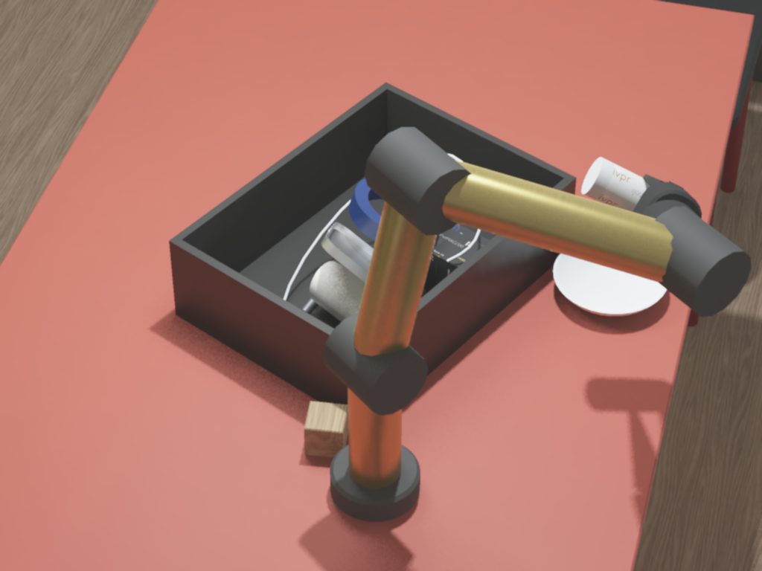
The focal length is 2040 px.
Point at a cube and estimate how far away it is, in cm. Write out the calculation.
Location: (325, 429)
Endpoints: (323, 455), (328, 403)
Apparent span = sqrt((328 - 323)^2 + (455 - 403)^2) = 52 px
Physical span: about 5.9 cm
Depth = focal length * physical span / apparent span = 2040 * 5.9 / 52 = 231.5 cm
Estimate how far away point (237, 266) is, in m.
2.507
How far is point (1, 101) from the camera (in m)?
4.023
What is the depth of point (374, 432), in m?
2.153
